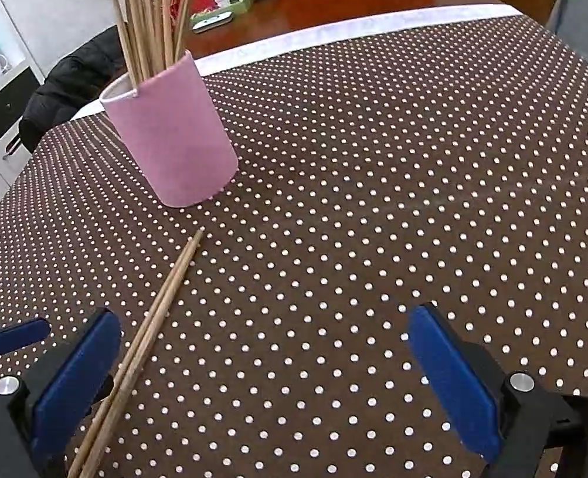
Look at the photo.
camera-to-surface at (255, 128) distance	34.6 cm
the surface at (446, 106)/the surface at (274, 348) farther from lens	The surface at (446, 106)
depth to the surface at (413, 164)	25.0 cm
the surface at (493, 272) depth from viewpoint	18.0 cm
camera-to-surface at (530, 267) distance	17.3 cm
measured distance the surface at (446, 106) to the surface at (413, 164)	8.4 cm
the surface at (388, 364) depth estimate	16.8 cm
